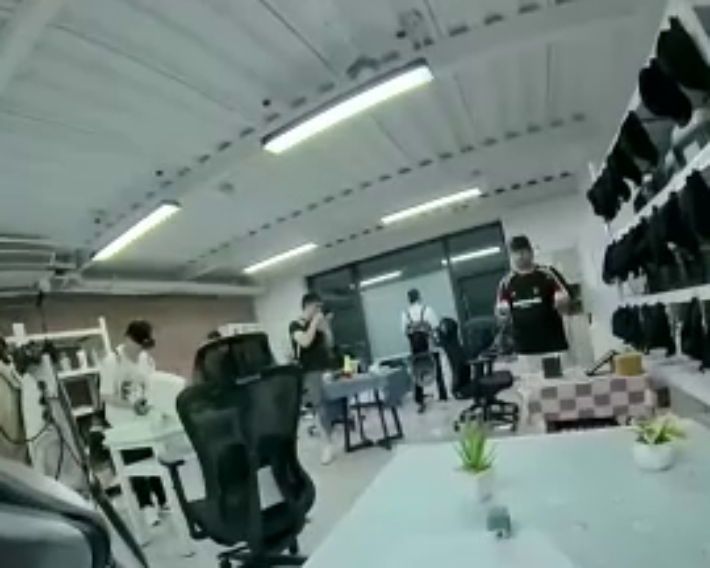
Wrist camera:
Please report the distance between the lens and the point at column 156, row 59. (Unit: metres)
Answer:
The depth is 2.160 m.
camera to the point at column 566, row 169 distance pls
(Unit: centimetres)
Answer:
It's roughly 530.7 cm from the lens.
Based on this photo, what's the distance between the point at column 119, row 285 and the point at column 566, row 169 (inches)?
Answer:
roughly 231.0 in
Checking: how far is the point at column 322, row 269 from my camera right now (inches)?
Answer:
204.0 in.
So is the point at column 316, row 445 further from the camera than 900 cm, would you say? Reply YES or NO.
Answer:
NO
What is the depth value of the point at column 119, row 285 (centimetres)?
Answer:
435.7 cm, roughly.
